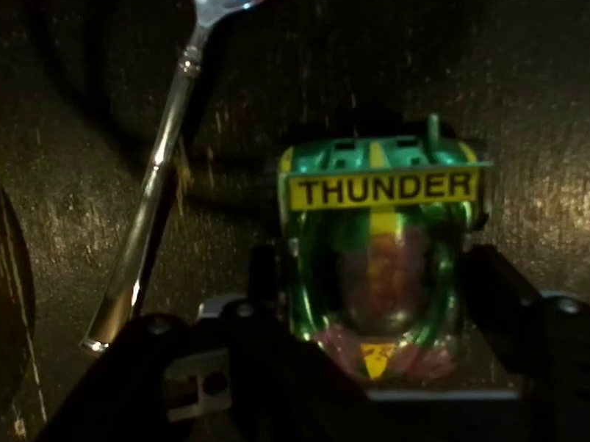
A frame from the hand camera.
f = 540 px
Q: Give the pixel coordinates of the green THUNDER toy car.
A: [381, 251]
